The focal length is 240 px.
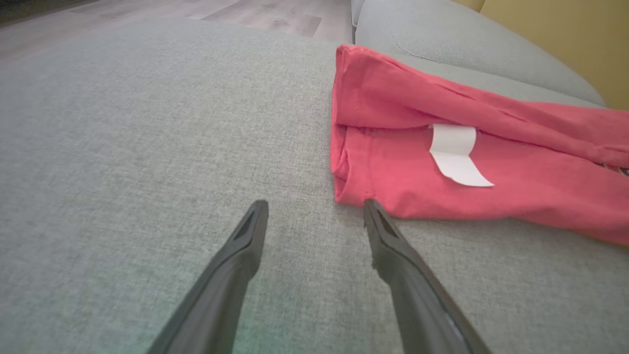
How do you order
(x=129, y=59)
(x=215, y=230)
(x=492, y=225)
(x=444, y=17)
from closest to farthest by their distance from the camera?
(x=215, y=230) < (x=492, y=225) < (x=129, y=59) < (x=444, y=17)

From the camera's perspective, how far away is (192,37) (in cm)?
26.2

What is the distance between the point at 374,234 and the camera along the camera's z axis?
9.1cm

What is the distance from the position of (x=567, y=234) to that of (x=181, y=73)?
11.60 inches

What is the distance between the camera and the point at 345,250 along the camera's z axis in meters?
0.113

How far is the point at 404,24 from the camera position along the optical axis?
2.027 ft

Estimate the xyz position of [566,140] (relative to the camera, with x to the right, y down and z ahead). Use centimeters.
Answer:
(16.6, -3.2, 15.0)

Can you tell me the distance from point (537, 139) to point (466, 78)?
0.581 feet

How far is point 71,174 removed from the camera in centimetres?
12.1

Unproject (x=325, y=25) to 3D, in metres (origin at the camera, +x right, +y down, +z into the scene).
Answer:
(0.083, -1.221, 1.777)

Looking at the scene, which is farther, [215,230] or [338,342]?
[215,230]

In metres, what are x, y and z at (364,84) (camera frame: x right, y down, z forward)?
(0.027, -0.056, 0.128)

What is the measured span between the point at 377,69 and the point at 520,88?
31.2 cm

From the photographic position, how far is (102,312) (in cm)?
8.8

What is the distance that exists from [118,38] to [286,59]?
0.584ft

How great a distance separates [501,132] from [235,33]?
0.991 ft

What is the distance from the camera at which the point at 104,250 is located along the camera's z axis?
10.0 centimetres

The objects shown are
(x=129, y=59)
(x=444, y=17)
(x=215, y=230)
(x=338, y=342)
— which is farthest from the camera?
(x=444, y=17)

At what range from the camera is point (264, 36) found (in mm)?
295

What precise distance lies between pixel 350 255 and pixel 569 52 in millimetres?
1051

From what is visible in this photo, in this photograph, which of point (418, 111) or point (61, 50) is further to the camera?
point (61, 50)

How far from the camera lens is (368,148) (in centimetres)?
14.0

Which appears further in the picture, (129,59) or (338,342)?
(129,59)
